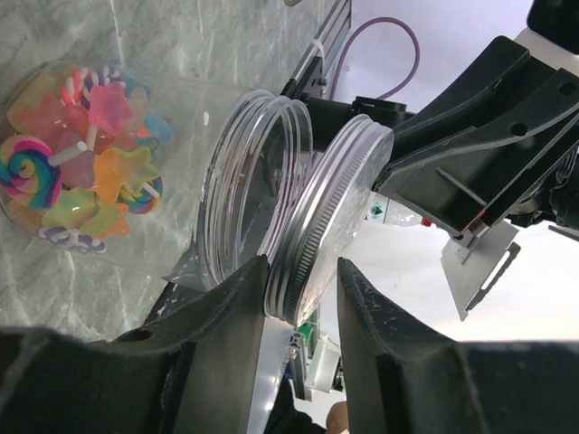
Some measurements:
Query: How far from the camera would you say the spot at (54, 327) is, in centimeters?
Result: ~19.5 centimeters
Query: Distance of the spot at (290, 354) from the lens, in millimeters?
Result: ~803 millimeters
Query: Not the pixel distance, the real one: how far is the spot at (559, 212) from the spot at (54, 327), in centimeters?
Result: ~31.4 centimeters
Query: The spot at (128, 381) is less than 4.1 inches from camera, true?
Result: yes
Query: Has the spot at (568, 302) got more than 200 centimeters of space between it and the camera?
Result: no
